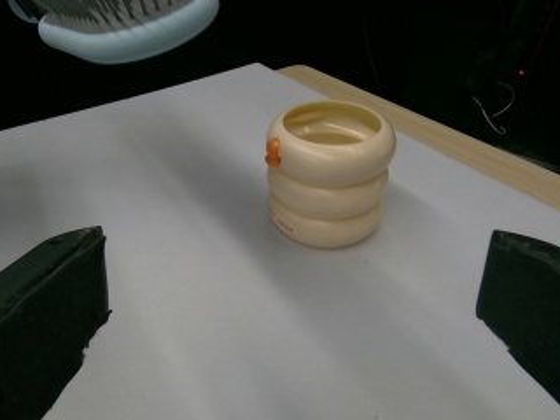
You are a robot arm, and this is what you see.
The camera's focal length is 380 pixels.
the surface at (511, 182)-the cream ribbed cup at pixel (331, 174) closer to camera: the cream ribbed cup at pixel (331, 174)
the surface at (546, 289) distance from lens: 3.0in
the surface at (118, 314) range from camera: 11.1in
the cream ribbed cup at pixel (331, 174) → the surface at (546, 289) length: 8.2in
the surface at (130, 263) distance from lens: 12.6in
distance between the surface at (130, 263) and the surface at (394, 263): 8.8in
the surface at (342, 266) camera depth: 12.6in
